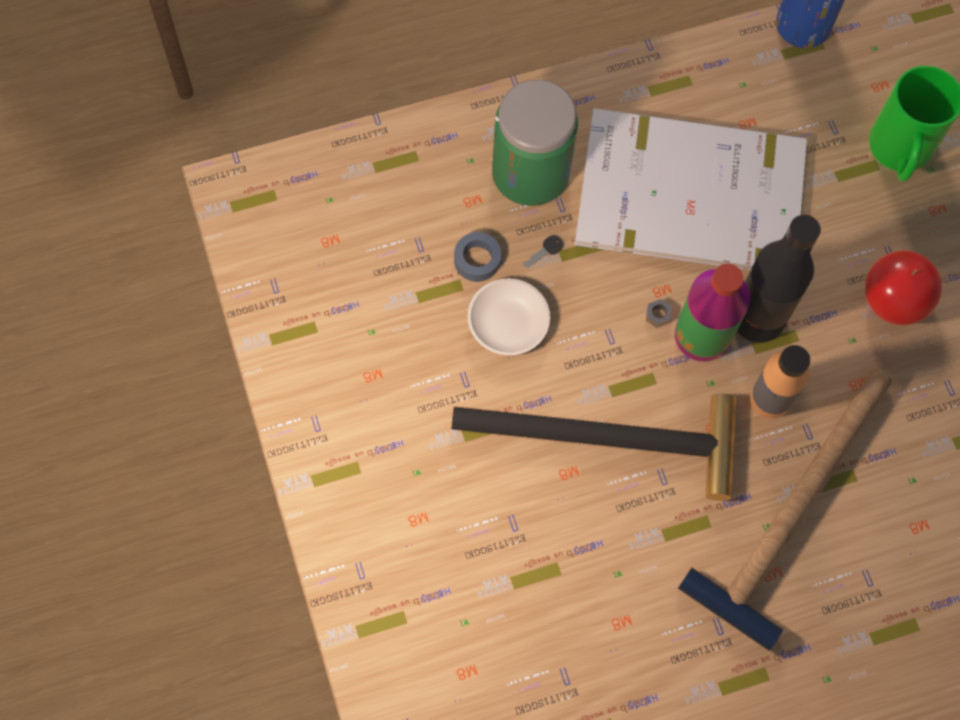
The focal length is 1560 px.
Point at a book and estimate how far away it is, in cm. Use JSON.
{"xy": [687, 189], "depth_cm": 173.8}
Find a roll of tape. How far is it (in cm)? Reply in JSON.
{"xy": [482, 243], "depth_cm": 171.0}
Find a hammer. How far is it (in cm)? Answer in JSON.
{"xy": [623, 436], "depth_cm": 162.5}
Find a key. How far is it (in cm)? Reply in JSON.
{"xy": [546, 249], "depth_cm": 171.9}
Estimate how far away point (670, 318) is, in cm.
168.4
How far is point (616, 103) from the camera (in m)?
1.787
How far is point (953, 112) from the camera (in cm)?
170.1
